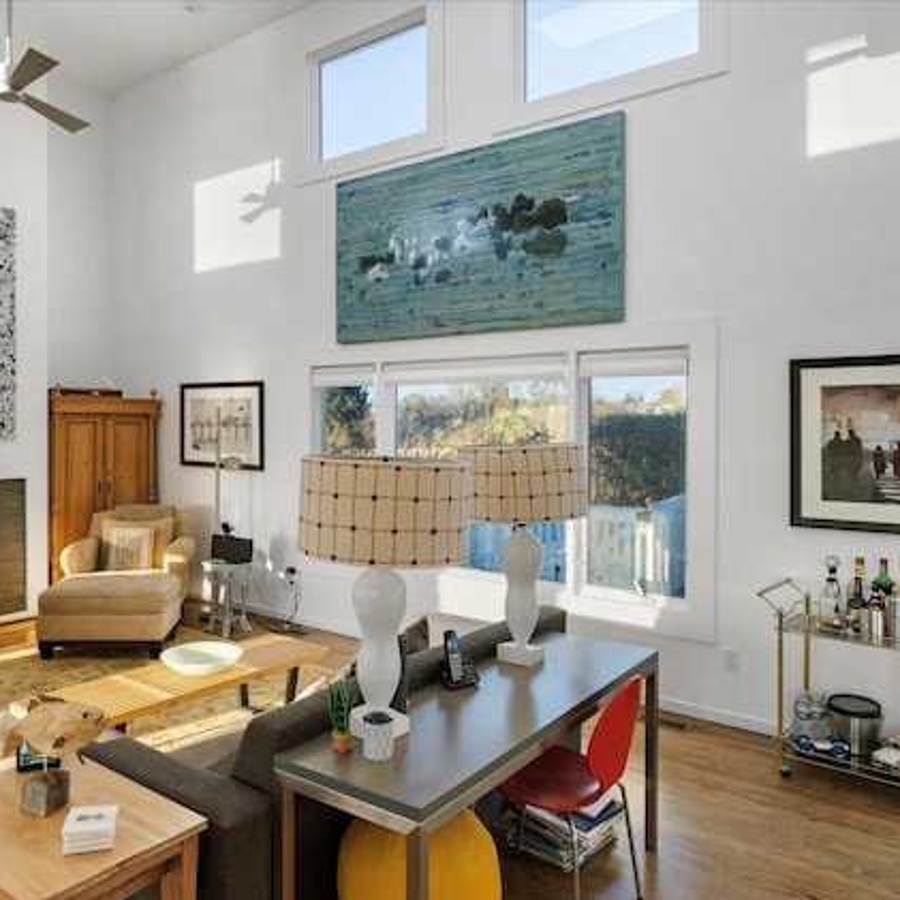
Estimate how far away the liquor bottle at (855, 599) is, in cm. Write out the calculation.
Opposite edges: (857, 556), (856, 633)
True size ~ 35.0 cm
Size in the image = sqrt((857 - 856)**2 + (633 - 556)**2) = 77 px
Focal length ~ 770 px
Depth = focal length * true size / size in the image = 770 * 35.0 / 77 = 350.0 cm
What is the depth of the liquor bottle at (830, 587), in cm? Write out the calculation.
Opposite edges: (834, 555), (830, 627)
True size ~ 34.4 cm
Size in the image = sqrt((834 - 830)**2 + (627 - 555)**2) = 72 px
Depth = focal length * true size / size in the image = 770 * 34.4 / 72 = 367.9 cm
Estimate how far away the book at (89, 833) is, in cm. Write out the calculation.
Opposite edges: (60, 830), (116, 830)
True size ~ 12.7 cm
Size in the image = 116 - 60 = 56 px
Depth = focal length * true size / size in the image = 770 * 12.7 / 56 = 174.6 cm
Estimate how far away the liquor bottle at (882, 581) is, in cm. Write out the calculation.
Opposite edges: (887, 558), (880, 602)
True size ~ 20.5 cm
Size in the image = sqrt((887 - 880)**2 + (602 - 558)**2) = 45 px
Depth = focal length * true size / size in the image = 770 * 20.5 / 45 = 350.8 cm
